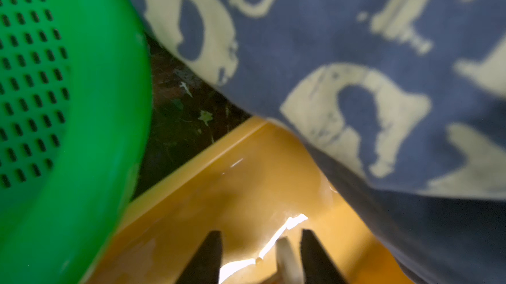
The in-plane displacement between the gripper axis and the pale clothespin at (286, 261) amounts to 0.5 in right and 0.0 in down.
